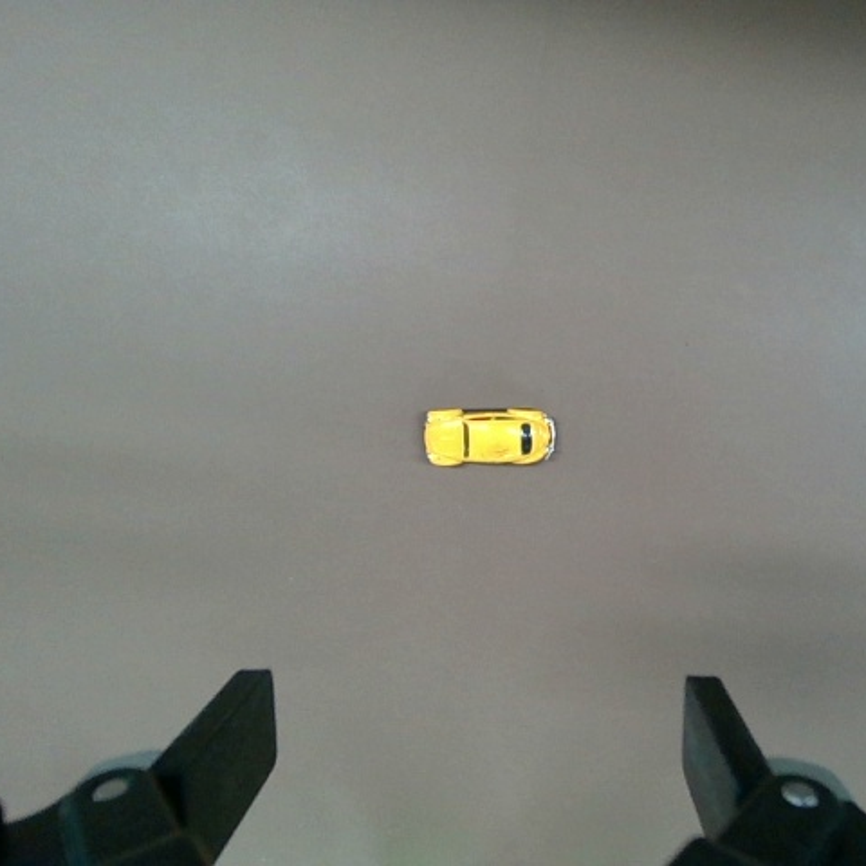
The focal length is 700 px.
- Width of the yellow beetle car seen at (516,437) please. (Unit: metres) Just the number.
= 0.043
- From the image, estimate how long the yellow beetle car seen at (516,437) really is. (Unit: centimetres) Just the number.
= 10.8
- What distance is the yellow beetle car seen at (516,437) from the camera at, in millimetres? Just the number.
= 571
